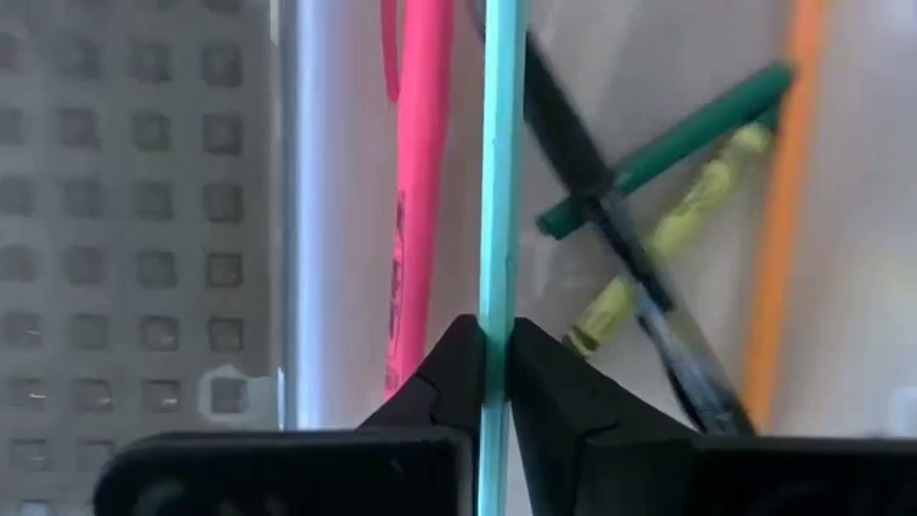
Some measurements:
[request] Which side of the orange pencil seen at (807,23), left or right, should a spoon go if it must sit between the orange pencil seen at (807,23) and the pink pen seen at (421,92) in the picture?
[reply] left
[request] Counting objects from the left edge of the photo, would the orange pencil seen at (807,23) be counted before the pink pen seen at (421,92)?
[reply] no
